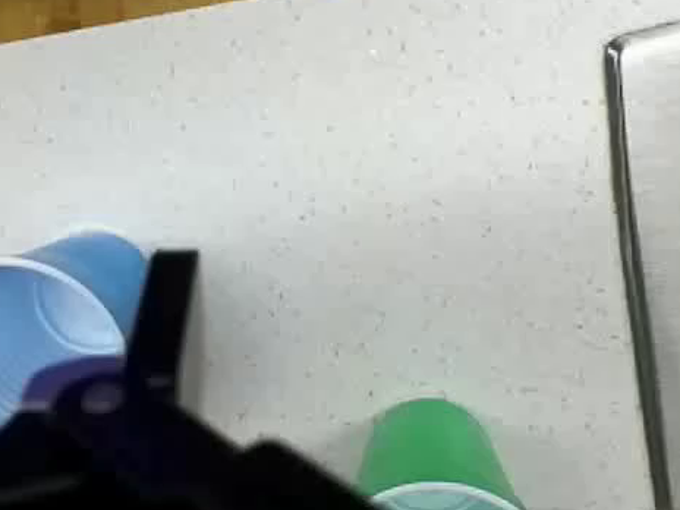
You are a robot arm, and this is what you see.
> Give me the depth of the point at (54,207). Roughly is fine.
19 inches
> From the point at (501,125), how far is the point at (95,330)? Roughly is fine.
8 inches
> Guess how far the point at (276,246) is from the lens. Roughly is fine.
19 inches
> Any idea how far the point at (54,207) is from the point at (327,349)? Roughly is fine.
6 inches
